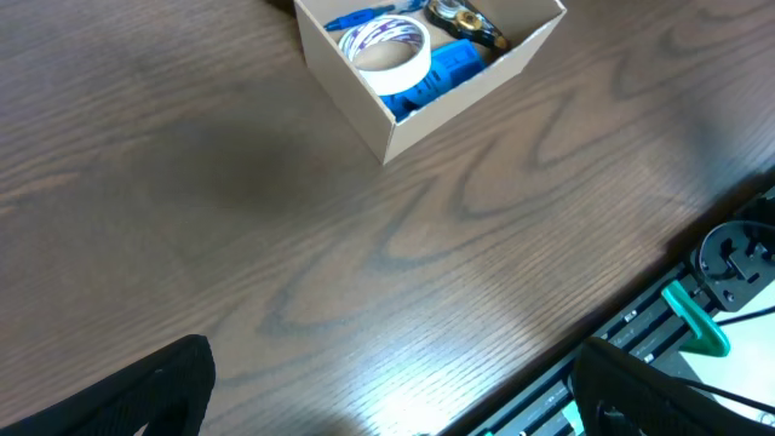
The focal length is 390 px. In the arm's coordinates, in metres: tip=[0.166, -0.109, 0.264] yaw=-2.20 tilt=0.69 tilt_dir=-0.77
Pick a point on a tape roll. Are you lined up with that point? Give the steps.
Tape roll: pixel (391, 28)
Spot straight below the gripper: (357, 321)
Gap right in the picture: about 0.028 m
Gap up in the picture: about 0.291 m
Picture right, in the arm's axes = (cos(yaw), sin(yaw)) = (cos(-2.20), sin(-2.20)) = (-0.589, -0.808)
Picture up, in the arm's axes = (-sin(yaw), cos(yaw)) = (0.808, -0.589)
Move = gap right * picture right + gap up * picture up = 0.028 * (-0.589, -0.808) + 0.291 * (0.808, -0.589) = (0.219, -0.194) m
Goal = tip + move = (0.166, -0.109) + (0.219, -0.194) = (0.385, -0.303) m
Distance to move = sqrt(0.219^2 + (-0.194)^2) = 0.293 m
Lined up (within 0.02 m)? 0.293 >= 0.02, so no
